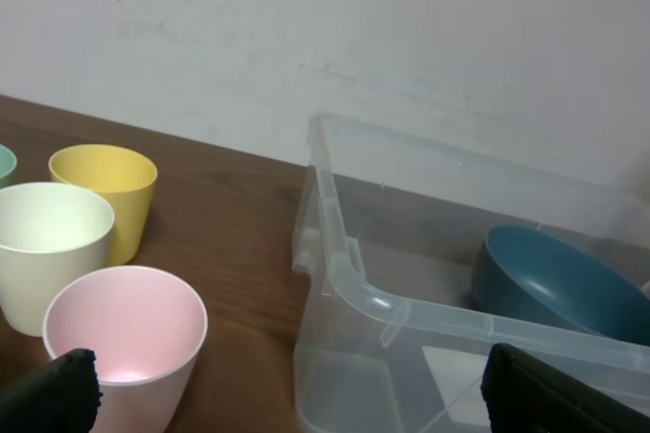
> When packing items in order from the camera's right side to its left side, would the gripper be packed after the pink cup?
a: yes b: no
b
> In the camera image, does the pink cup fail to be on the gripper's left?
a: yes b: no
b
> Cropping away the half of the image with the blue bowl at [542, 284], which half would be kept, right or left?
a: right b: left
b
